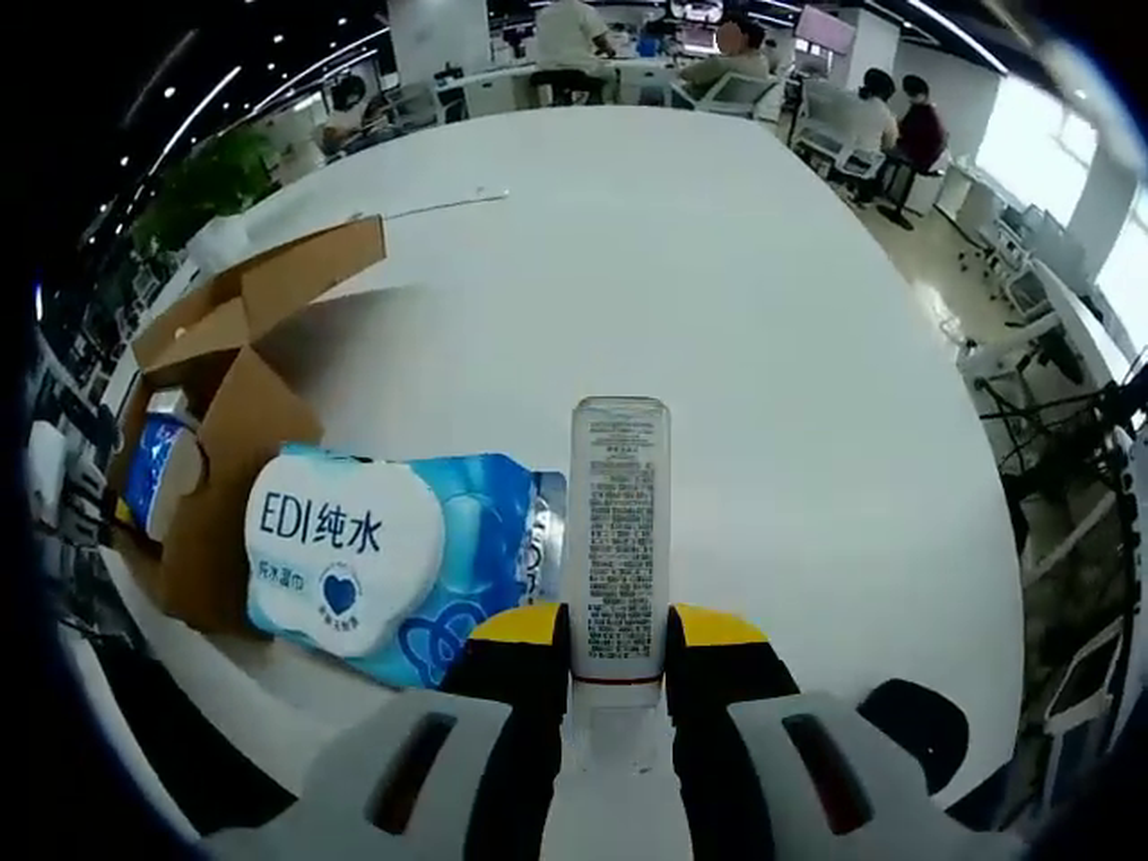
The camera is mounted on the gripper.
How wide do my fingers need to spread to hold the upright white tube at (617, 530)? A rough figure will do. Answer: Probably around 3 cm.
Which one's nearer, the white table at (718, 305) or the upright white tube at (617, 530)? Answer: The upright white tube is in front.
